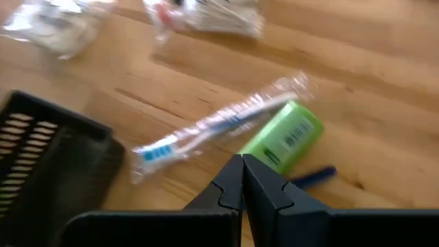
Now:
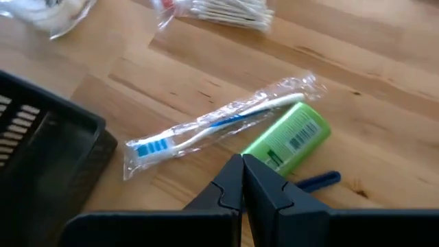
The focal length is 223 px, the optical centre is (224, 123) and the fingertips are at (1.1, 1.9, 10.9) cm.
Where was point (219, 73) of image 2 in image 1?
[217, 79]
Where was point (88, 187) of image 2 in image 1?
[101, 192]
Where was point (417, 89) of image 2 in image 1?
[409, 82]
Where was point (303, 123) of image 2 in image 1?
[297, 121]
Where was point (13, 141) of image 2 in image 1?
[34, 154]
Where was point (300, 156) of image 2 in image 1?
[296, 153]
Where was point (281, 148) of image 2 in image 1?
[277, 147]
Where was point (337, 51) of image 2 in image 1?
[328, 50]
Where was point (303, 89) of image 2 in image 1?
[296, 89]
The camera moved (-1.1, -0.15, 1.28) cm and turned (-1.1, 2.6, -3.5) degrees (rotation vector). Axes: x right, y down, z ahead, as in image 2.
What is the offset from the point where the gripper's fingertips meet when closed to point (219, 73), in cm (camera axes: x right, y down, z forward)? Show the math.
Same point in image 1: (217, 79)
Lens distortion: small
With the camera's turn undone = (217, 79) rotated by (1.1, -2.6, 3.5) degrees = (210, 74)
Disparity in x = 210 - 219 = -9 px, too small to triangulate
Estimated depth: about 21.9 cm
Right of the camera = (x - centre x) * depth / focal length = (219 - 224) * 21.9 / 223 = -0.5 cm
Down from the camera = (y - centre y) * depth / focal length = (73 - 123) * 21.9 / 223 = -4.9 cm
From the fingertips = (right, down, depth) - fingertips = (-0.5, -4.9, 21.9) - (1.1, 1.9, 10.9) = (-1.6, -6.8, 11.0) cm
If I closed now, would that point be between the fingertips? no
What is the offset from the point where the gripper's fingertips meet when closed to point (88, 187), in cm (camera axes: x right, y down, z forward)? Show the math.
Same point in image 1: (101, 192)
Lens distortion: small
With the camera's turn undone = (101, 192) rotated by (1.1, -2.6, 3.5) degrees = (84, 181)
Disparity in y = 181 - 187 = -6 px, too small to triangulate
Estimated depth: about 18.9 cm
Right of the camera: about -11.7 cm
Down from the camera: about 5.5 cm
From the fingertips = (right, down, depth) - fingertips = (-11.7, 5.5, 18.9) - (1.1, 1.9, 10.9) = (-12.8, 3.6, 8.0) cm
If I closed now, would that point be between the fingertips? no
